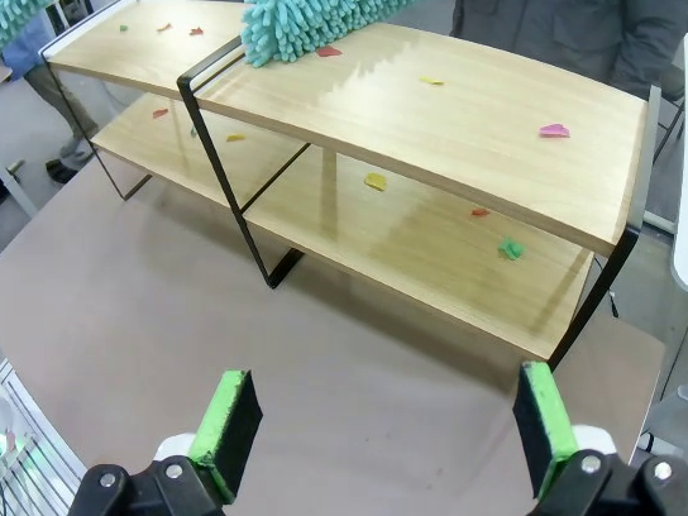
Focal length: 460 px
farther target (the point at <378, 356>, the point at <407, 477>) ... The point at <378, 356>
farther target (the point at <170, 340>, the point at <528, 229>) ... The point at <170, 340>
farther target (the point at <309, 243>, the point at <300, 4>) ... The point at <309, 243>
